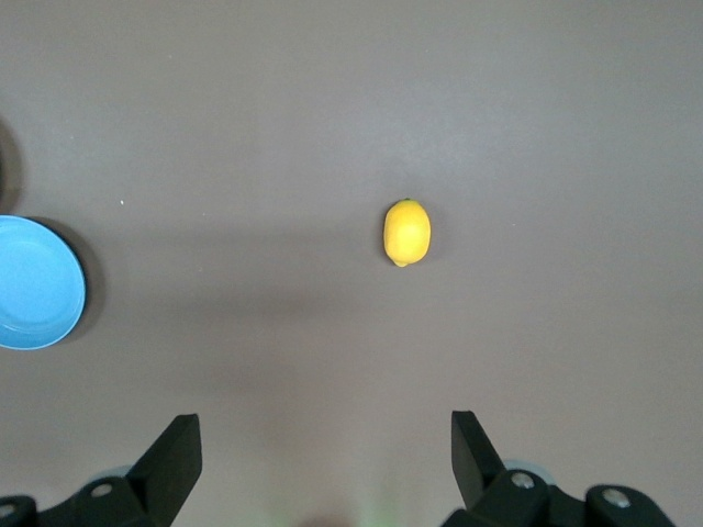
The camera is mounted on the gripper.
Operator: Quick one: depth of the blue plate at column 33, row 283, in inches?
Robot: Its depth is about 24.5in.
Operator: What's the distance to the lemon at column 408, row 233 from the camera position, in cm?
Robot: The camera is 54.7cm from the lemon at column 408, row 233.
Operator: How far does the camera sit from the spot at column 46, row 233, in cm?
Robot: Maybe 60.0cm.
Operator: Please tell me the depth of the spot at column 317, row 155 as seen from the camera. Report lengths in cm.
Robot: Roughly 58.5cm from the viewpoint.
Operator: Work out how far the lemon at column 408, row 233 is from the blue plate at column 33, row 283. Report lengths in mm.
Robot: That's roughly 552mm.
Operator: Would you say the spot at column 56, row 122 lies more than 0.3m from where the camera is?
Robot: yep
